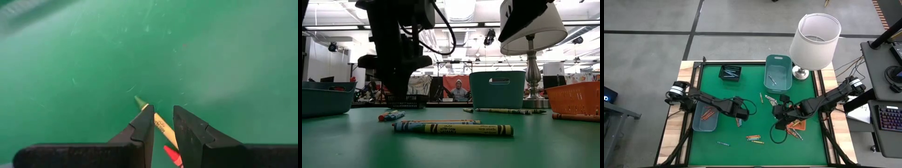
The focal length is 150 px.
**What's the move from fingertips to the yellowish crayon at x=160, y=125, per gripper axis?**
0.1 centimetres to the left; 2.6 centimetres down; 2.0 centimetres forward.

